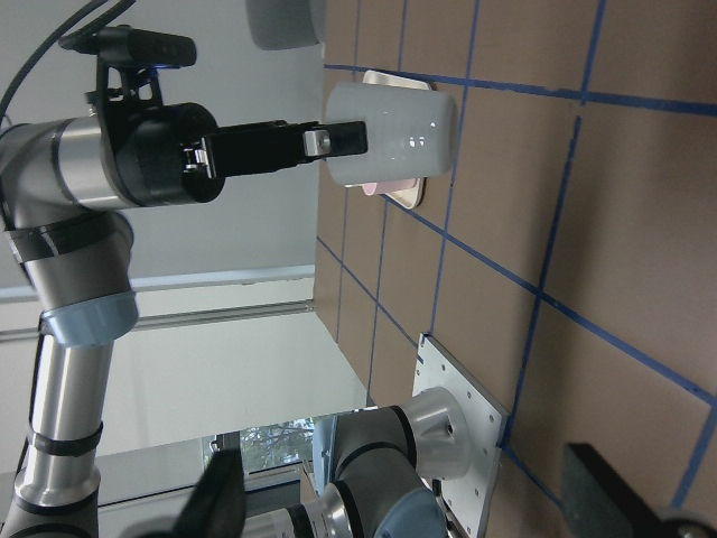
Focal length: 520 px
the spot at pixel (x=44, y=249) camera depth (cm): 41
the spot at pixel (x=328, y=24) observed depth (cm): 130
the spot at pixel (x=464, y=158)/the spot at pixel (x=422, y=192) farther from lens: spot at pixel (x=422, y=192)
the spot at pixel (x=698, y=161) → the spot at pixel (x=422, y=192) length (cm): 50
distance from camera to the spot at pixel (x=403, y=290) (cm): 102
